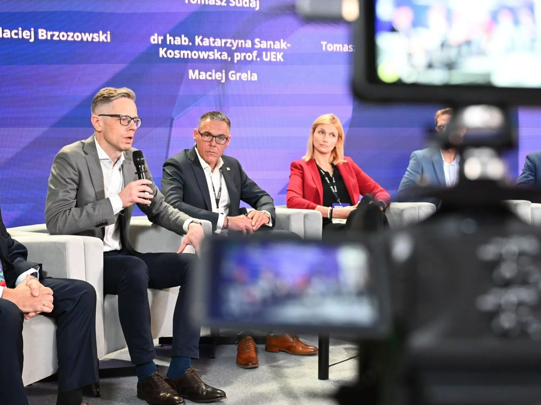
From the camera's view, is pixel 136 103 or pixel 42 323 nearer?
pixel 42 323

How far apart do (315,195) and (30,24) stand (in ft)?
6.61

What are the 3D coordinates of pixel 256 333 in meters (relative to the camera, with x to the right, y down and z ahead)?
(-0.08, 0.72, 4.04)

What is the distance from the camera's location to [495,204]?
0.81 meters

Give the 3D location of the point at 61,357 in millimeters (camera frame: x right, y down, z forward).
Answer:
(-762, 566, 2713)

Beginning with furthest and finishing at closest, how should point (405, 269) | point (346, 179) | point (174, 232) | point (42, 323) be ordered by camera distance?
point (346, 179), point (174, 232), point (42, 323), point (405, 269)

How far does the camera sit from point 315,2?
773mm

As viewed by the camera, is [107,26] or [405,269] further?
[107,26]

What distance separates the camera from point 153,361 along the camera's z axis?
3.09 metres

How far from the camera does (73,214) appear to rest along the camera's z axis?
3.18 meters

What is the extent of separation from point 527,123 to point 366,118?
4.58ft

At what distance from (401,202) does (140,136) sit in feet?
5.72

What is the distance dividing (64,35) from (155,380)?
2.49 metres

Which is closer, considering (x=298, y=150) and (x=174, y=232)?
(x=174, y=232)

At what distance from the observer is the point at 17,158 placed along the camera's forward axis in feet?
14.9

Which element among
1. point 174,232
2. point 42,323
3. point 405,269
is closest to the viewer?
point 405,269

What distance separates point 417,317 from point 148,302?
8.80 ft

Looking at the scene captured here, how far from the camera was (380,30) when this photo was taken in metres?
0.78

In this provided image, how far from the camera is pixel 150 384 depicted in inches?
119

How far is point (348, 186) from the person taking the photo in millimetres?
4565

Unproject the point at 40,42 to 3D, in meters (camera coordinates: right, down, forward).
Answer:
(-1.40, -0.98, 4.54)

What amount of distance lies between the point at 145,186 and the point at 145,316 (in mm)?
566

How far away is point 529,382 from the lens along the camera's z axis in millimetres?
678
